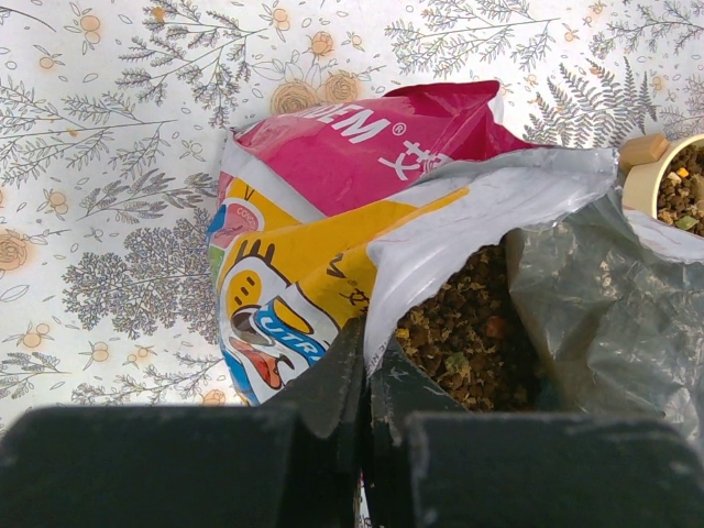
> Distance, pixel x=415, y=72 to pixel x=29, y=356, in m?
0.379 m
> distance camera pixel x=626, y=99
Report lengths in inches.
17.6 in
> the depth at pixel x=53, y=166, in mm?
356 mm
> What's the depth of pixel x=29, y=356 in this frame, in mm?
359 mm
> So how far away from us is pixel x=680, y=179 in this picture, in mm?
408 mm
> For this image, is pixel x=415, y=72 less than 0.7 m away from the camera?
yes
